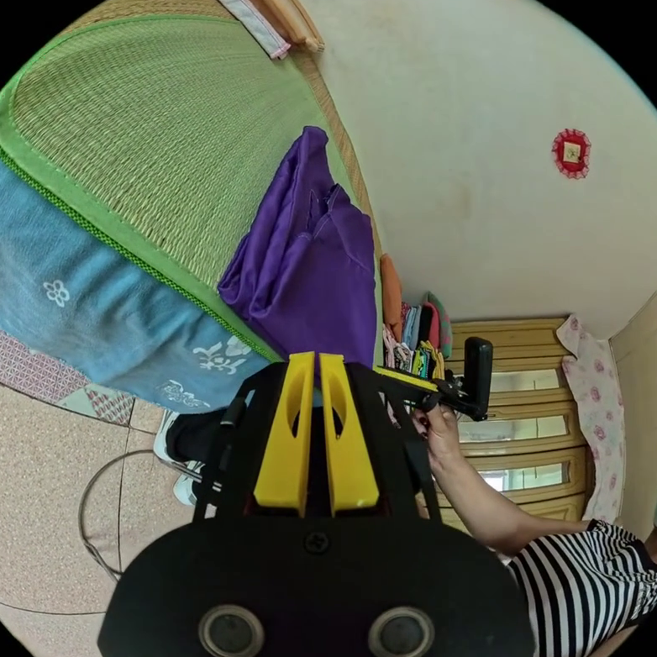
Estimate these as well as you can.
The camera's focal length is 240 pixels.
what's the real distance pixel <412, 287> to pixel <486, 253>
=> about 50.4 centimeters
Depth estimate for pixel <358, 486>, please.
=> about 5.8 centimeters
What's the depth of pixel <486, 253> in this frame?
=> about 108.8 centimeters
